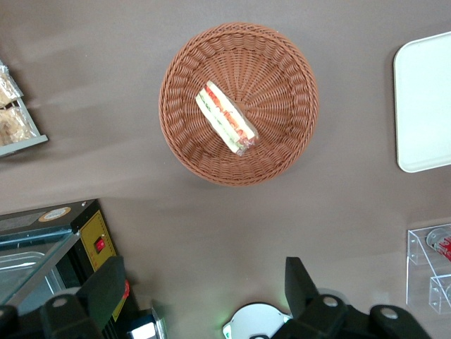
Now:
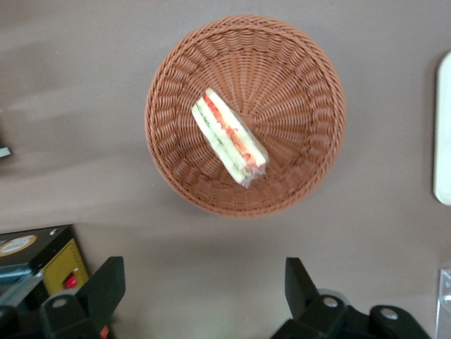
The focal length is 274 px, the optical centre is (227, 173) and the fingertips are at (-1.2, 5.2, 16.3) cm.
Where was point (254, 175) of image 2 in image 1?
[246, 146]
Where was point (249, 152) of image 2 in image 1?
[242, 129]
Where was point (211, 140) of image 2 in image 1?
[212, 121]
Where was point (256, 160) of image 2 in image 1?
[247, 135]
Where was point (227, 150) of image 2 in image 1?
[225, 128]
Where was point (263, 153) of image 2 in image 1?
[253, 130]
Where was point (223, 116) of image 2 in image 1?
[220, 102]
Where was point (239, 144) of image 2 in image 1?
[234, 123]
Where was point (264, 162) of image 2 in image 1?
[254, 136]
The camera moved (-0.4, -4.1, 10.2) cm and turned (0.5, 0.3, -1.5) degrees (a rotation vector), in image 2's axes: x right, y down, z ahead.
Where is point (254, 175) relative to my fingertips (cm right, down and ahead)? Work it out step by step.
Same point in image 1: (246, 146)
Lens distortion: small
With the camera's turn undone = (246, 146) rotated by (-0.5, -0.3, 1.5) degrees = (245, 149)
Parallax in y = 149 - 175 = -26 px
Pixels from centre = 149 - 173 = -24 px
Depth = (focal length * move down - pixels from centre * move ahead) / parallax = (274 * (-4.1) - (-24) * 10.2) / (-26) = (-1123.4 - (-244.8)) / (-26) = -878.6 / (-26) = 33.8 cm
Right of the camera = (x - centre x) * depth / focal length = (254 - 227) * 33.8 / 274 = 3.3 cm
Down from the camera = (y - centre y) * depth / focal length = (175 - 173) * 33.8 / 274 = 0.2 cm
Offset = (right, down, depth) - fingertips = (3.3, 0.2, 33.8) - (-1.2, 5.2, 16.3) = (4.5, -5.0, 17.5) cm
Between the fingers? no
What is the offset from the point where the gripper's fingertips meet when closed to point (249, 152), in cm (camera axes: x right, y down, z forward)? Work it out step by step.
Same point in image 1: (242, 129)
Lens distortion: small
With the camera's turn undone = (242, 129) rotated by (-0.5, -0.3, 1.5) degrees = (242, 132)
Parallax in y = 132 - 152 = -20 px
Pixels from centre = 132 - 173 = -41 px
Depth = (focal length * move down - pixels from centre * move ahead) / parallax = (274 * (-4.1) - (-41) * 10.2) / (-20) = (-1123.4 - (-418.2)) / (-20) = -705.2 / (-20) = 35.3 cm
Right of the camera = (x - centre x) * depth / focal length = (249 - 227) * 35.3 / 274 = 2.8 cm
Down from the camera = (y - centre y) * depth / focal length = (152 - 173) * 35.3 / 274 = -2.7 cm
Offset = (right, down, depth) - fingertips = (2.8, -2.7, 35.3) - (-1.2, 5.2, 16.3) = (4.0, -7.9, 19.0) cm
Between the fingers? no
